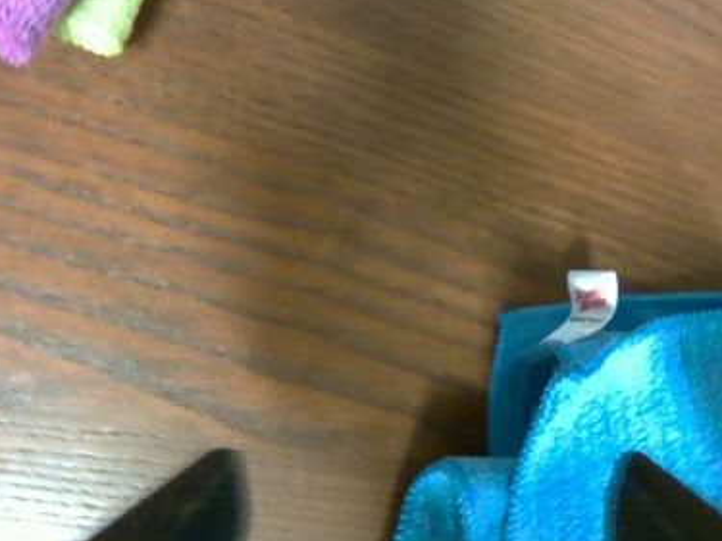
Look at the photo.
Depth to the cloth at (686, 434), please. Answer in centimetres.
It's about 20.0 centimetres away.
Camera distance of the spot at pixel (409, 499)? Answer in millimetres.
The depth is 203 millimetres.
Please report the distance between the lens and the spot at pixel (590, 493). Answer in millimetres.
Maybe 186 millimetres.
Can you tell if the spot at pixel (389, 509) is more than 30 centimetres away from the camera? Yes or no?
No
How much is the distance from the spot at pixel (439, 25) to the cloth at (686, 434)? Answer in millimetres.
It comes to 167 millimetres.
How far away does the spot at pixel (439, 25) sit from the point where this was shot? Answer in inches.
8.9 inches from the camera.
